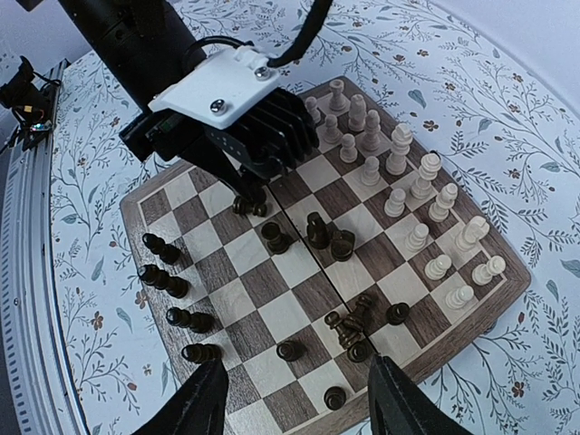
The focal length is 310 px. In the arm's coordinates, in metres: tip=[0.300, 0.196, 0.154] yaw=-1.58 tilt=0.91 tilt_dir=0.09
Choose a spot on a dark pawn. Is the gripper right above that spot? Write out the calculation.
Dark pawn: at (335, 396)
Going straight down, the gripper lands at: (317, 364)
Offset right in the picture ≈ 0.012 m
Offset up in the picture ≈ -0.023 m
Picture right, in the arm's axes = (cos(yaw), sin(yaw)) = (cos(-1.58), sin(-1.58)) = (-0.009, -1.000)
Picture up, in the arm's axes = (-sin(yaw), cos(yaw)) = (1.000, -0.009)
Move = offset right × picture right + offset up × picture up = 0.012 × (-0.009, -1.000) + (-0.023) × (1.000, -0.009) = (-0.023, -0.012) m
Goal = tip + move = (0.300, 0.196) + (-0.023, -0.012) = (0.277, 0.184) m
Length of the move = √((-0.023)² + (-0.012)²) = 0.026 m
Lined up (within 0.02 m)? 0.026 ≥ 0.02, so no
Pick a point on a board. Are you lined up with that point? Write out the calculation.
Board: at (266, 299)
Going straight down, the gripper lands at: (317, 364)
Offset right in the picture ≈ -0.036 m
Offset up in the picture ≈ 0.051 m
Picture right, in the arm's axes = (cos(yaw), sin(yaw)) = (cos(-1.58), sin(-1.58)) = (-0.009, -1.000)
Picture up, in the arm's axes = (-sin(yaw), cos(yaw)) = (1.000, -0.009)
Move = offset right × picture right + offset up × picture up = -0.036 × (-0.009, -1.000) + 0.051 × (1.000, -0.009) = (0.051, 0.036) m
Goal = tip + move = (0.300, 0.196) + (0.051, 0.036) = (0.351, 0.232) m
Length of the move = √(0.051² + 0.036²) = 0.062 m
Lined up (within 0.02 m)? 0.062 ≥ 0.02, so no
